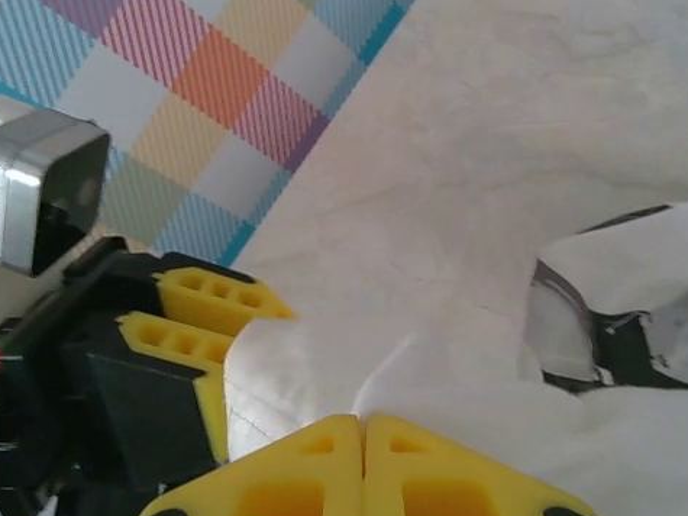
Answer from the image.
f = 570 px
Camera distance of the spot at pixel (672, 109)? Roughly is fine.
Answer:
38 centimeters
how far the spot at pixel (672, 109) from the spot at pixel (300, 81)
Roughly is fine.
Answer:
45 centimeters
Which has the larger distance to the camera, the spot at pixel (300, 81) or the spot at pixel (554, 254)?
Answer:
the spot at pixel (300, 81)
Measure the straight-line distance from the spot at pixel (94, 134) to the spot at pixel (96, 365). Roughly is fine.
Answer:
8 centimeters
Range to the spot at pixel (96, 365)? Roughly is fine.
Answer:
18 centimeters
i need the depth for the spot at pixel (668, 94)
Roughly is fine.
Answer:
38 centimeters
